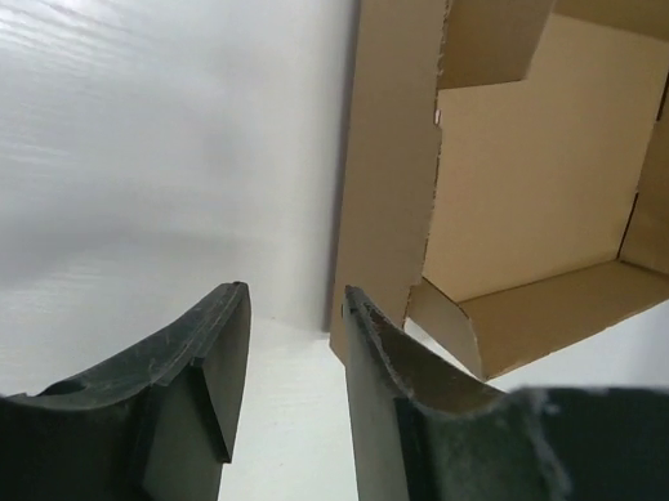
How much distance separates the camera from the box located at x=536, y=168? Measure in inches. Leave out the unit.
13.0
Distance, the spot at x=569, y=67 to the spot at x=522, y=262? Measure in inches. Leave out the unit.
5.1
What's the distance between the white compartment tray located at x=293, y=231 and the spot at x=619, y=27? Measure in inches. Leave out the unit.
no white compartment tray in this image
